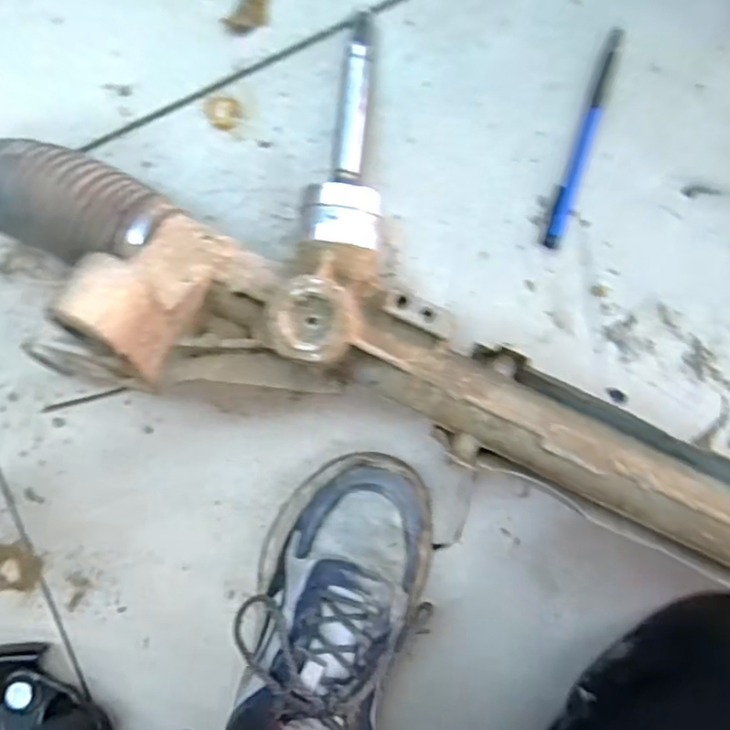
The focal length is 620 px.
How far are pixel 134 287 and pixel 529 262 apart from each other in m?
0.247

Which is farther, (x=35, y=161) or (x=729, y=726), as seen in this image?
(x=35, y=161)

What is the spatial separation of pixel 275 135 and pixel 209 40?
8.0 centimetres

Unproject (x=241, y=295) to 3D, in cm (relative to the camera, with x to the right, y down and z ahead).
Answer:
(-7.2, -4.0, 35.6)

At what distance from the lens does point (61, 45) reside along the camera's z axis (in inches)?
17.39

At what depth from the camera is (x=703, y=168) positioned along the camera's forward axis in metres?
0.380

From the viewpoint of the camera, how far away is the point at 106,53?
0.437 meters

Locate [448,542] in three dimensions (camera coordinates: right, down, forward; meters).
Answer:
(0.058, 0.124, 0.430)

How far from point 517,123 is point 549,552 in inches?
11.40

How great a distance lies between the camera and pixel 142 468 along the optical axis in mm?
468

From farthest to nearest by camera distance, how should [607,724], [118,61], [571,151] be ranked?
[118,61], [571,151], [607,724]

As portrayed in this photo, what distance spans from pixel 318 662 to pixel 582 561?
0.189 meters

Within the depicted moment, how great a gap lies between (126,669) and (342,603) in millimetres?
220

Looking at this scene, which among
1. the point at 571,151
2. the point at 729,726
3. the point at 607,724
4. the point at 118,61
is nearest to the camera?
the point at 729,726

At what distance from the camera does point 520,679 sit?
1.414 ft

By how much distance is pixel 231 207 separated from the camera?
1.444 feet

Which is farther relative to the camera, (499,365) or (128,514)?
(128,514)

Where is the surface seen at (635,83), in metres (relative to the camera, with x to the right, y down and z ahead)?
(0.165, -0.172, 0.376)

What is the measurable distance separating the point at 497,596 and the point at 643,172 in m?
0.300

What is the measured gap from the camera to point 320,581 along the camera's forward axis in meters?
0.396

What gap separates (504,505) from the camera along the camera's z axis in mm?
430

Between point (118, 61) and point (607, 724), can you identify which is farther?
point (118, 61)

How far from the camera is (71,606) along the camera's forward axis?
48.9 centimetres
